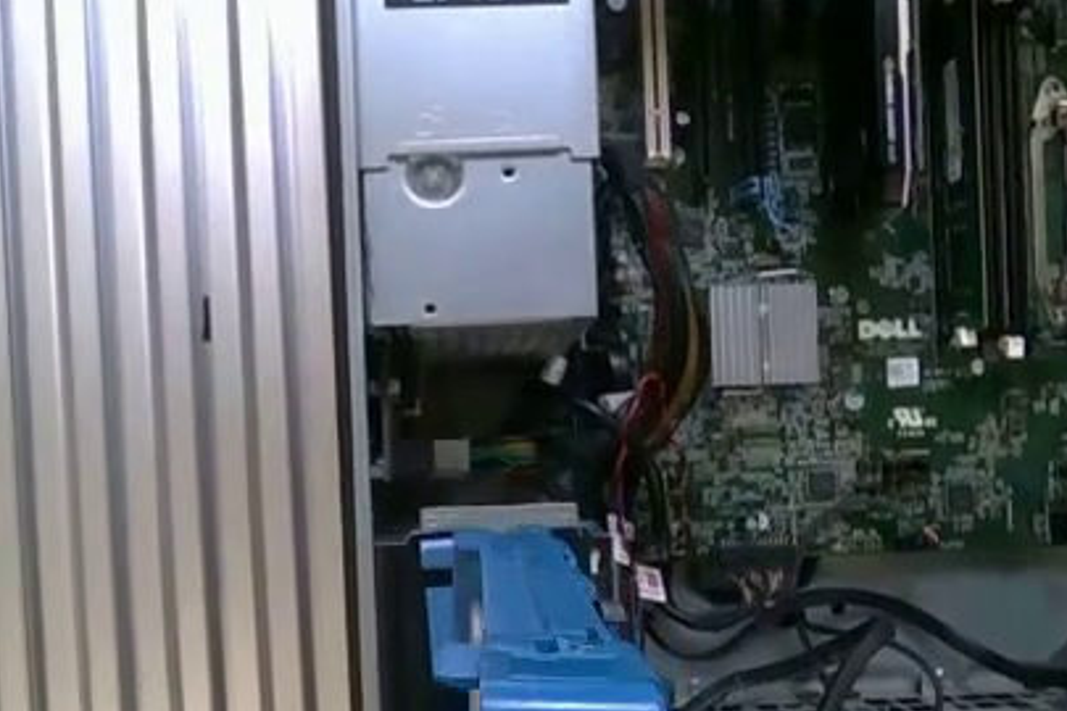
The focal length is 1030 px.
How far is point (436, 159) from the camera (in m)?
0.281
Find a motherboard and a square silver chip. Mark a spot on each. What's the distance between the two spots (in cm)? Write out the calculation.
Motherboard: pixel (965, 111), depth ≈ 42.1 cm
Square silver chip: pixel (765, 322), depth ≈ 42.1 cm
Difference across the image ≈ 12.1 cm
Depth difference = 42.1 − 42.1 = 0.0 cm
Distance = √(difference across the image² + depth difference²) = √(12.1² + 0.0²) = 12.1 cm
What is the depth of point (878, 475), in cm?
42.9
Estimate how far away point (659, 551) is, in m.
0.414
